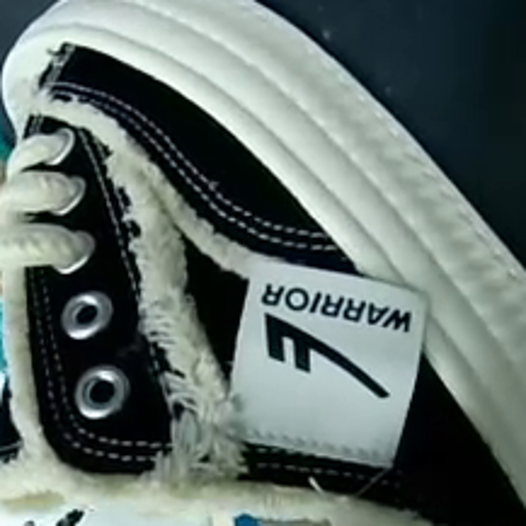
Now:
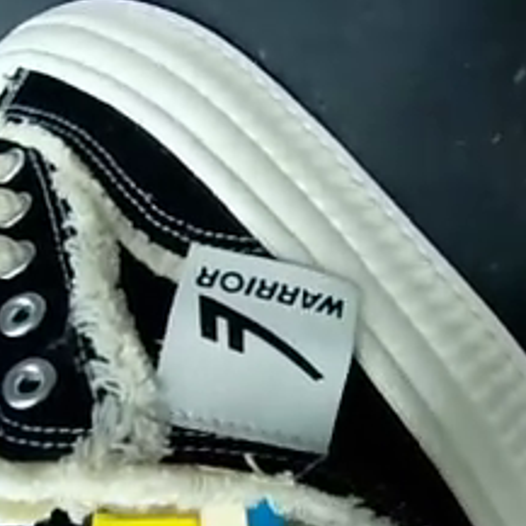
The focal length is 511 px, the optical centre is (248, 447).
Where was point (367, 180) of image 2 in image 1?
[438, 174]
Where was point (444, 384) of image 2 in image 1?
[515, 388]
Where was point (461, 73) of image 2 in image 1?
out of view
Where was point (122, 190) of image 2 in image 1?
[183, 175]
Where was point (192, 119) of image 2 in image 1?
[256, 106]
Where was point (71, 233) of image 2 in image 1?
[134, 230]
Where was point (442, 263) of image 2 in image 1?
[514, 263]
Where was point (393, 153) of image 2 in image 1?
[464, 148]
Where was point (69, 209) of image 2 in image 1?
[128, 201]
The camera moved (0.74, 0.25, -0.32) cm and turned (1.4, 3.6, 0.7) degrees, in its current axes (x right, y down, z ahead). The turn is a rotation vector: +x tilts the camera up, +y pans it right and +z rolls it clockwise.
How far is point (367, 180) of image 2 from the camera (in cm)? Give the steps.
Same point in image 1: (438, 174)
Lens distortion: too large to triangulate
Estimated depth ≈ 10.3 cm
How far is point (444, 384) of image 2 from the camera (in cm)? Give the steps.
Same point in image 1: (515, 388)
Lens distortion: too large to triangulate
Estimated depth ≈ 9.9 cm
